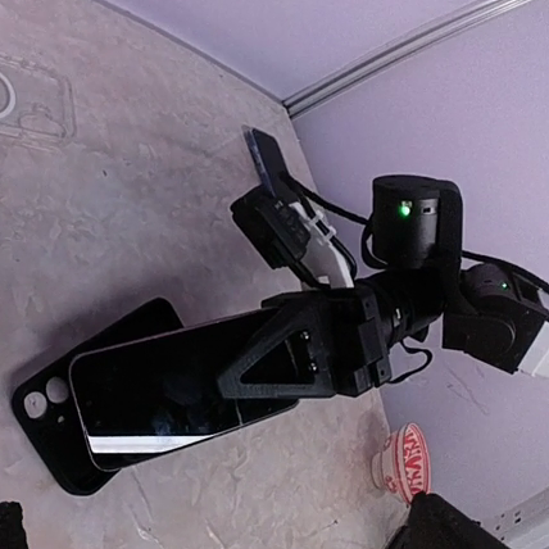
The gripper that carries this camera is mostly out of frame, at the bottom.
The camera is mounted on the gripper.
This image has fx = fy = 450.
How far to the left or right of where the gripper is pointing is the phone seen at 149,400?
It comes to 37 millimetres to the left.
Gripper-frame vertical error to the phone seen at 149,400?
The gripper should go 76 millimetres down.
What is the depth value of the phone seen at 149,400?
About 257 millimetres.
